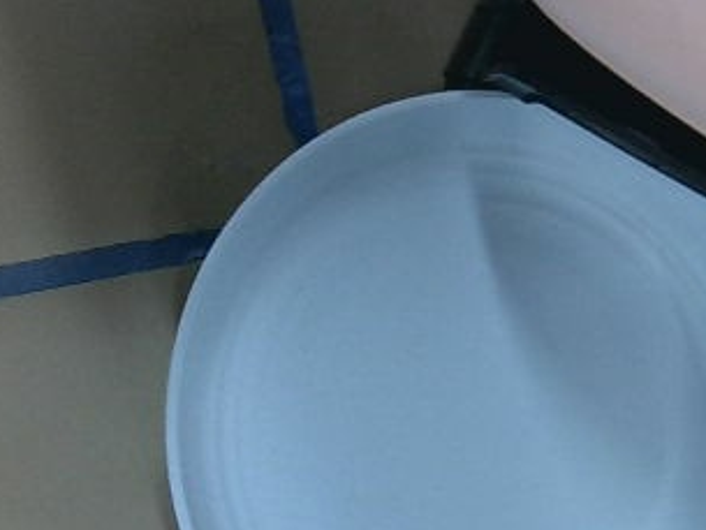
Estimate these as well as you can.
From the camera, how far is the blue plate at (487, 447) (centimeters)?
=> Somewhere near 33.8 centimeters.
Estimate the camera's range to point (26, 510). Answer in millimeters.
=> That's 350 millimeters.
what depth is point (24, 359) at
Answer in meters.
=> Point (24, 359) sits about 0.348 meters away.
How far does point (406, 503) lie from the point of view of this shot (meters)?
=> 0.334 meters or so.
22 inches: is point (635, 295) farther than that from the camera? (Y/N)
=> N
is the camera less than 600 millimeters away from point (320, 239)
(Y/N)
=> Y
